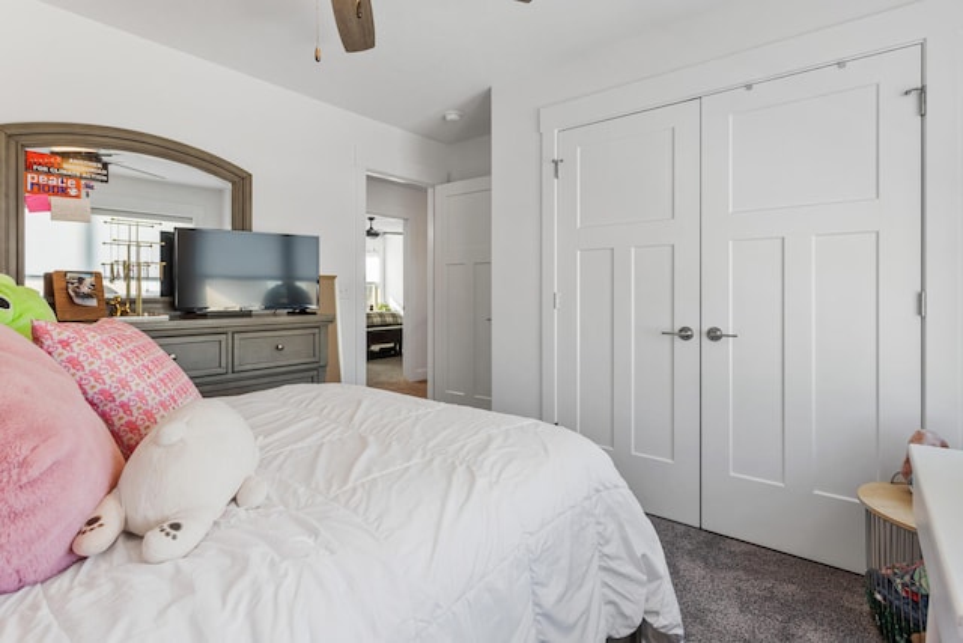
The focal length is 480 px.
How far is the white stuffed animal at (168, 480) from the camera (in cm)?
81.4
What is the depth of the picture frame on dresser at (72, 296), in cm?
237.7
